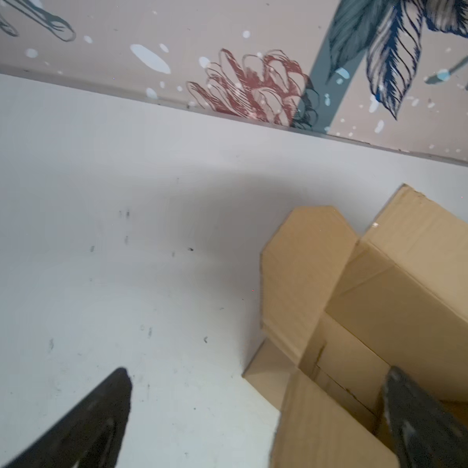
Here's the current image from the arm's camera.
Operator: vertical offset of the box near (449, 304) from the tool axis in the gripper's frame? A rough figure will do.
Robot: down: 0.07 m
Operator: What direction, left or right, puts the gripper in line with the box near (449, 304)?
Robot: right
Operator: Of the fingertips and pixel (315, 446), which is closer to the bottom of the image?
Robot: pixel (315, 446)
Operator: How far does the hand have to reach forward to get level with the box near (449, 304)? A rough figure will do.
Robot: approximately 0.12 m
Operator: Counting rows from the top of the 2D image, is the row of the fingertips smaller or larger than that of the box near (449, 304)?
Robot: larger
